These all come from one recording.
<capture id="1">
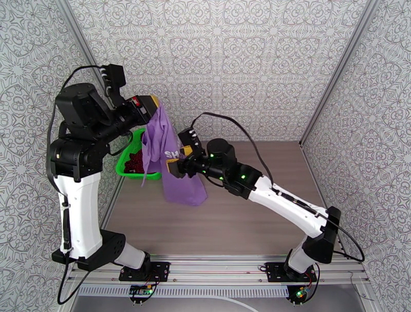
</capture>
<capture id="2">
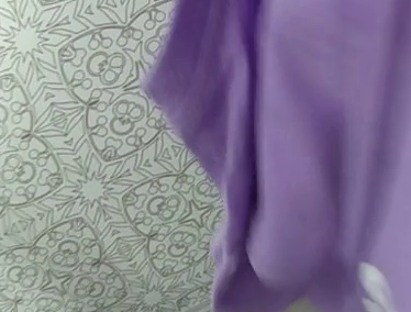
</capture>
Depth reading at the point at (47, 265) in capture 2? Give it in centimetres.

60.3

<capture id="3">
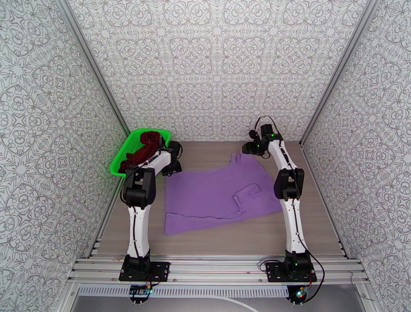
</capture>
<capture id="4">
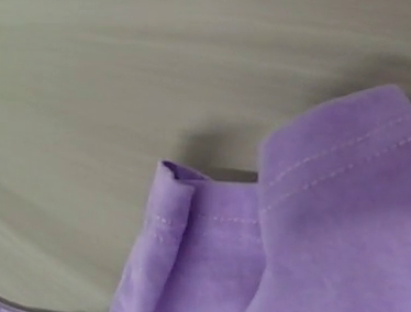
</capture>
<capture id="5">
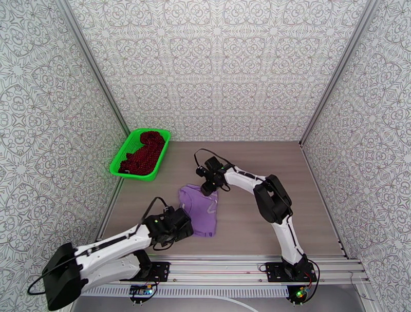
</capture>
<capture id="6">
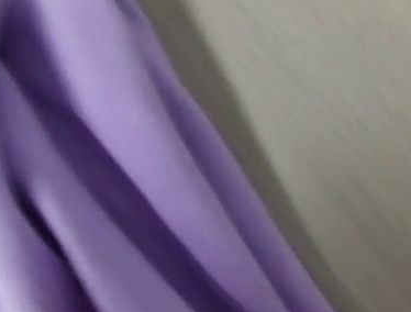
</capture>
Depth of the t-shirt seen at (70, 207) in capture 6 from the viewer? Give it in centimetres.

9.9

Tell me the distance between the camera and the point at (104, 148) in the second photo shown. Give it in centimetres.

56.6

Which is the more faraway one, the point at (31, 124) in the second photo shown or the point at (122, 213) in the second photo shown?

point at (122, 213) in the second photo shown

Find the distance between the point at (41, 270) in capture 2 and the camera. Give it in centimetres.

60.3

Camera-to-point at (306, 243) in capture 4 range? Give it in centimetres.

13.8

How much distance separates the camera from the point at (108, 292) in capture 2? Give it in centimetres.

65.3

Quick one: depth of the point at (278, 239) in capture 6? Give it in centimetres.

10.0

